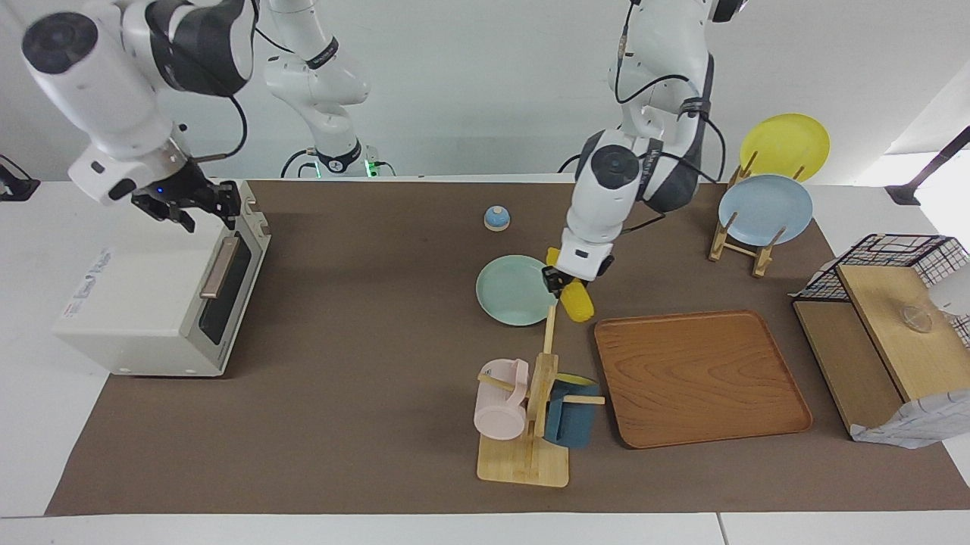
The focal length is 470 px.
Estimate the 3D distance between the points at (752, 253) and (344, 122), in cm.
106.3
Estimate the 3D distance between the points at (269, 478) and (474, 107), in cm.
141.8
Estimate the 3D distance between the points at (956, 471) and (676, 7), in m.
0.960
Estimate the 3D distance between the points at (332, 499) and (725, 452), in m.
0.701
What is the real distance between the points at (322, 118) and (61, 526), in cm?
94.9
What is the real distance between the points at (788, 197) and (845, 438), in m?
0.501
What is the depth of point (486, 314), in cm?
100.8
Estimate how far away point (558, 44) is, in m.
1.591
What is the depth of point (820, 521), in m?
0.787
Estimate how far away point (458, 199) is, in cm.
120.9
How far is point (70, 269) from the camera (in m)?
1.050
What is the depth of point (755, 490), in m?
0.811
